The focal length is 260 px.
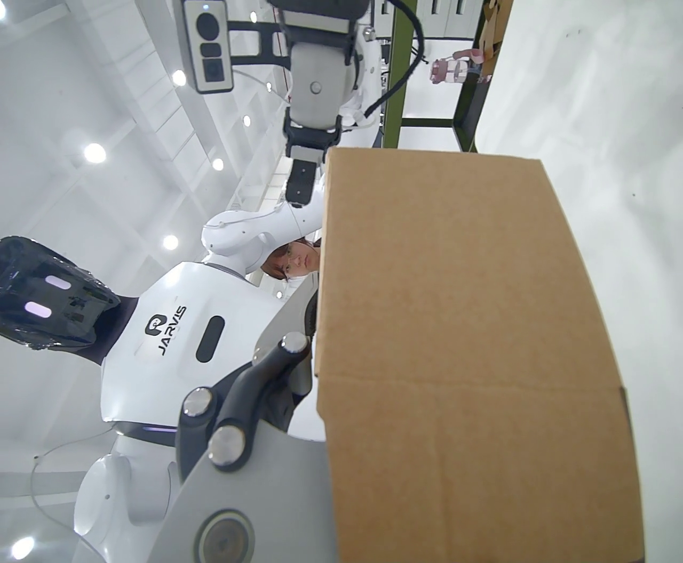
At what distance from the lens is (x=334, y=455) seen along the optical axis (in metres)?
0.05

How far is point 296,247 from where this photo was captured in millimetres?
943

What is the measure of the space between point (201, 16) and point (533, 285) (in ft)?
0.87

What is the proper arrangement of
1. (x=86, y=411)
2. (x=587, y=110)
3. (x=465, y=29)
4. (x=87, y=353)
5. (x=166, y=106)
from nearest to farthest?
(x=587, y=110) → (x=87, y=353) → (x=465, y=29) → (x=86, y=411) → (x=166, y=106)

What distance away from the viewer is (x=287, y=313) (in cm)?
10.0

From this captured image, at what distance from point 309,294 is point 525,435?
80mm

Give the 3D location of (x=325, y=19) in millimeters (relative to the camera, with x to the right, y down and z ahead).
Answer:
(-7, -143, 139)

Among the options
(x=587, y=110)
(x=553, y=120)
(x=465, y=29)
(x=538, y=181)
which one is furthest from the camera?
(x=465, y=29)

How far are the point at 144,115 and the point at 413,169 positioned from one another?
5292 mm

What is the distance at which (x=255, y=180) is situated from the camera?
19.887 feet

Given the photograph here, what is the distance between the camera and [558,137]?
0.28 m

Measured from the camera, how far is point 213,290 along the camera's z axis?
0.41 meters

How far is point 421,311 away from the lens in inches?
2.53

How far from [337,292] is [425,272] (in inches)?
1.00

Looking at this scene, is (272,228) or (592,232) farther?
(272,228)

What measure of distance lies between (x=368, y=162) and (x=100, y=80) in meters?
5.41

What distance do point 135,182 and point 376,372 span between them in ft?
17.18

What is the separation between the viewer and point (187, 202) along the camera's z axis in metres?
4.64

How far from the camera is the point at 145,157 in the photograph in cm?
403.2

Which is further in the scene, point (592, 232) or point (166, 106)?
point (166, 106)

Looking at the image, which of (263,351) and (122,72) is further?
(122,72)

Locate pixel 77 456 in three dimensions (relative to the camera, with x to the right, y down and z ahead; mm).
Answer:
(-3579, 2619, 3079)

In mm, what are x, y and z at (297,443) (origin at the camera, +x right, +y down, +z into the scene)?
(-9, 41, 58)
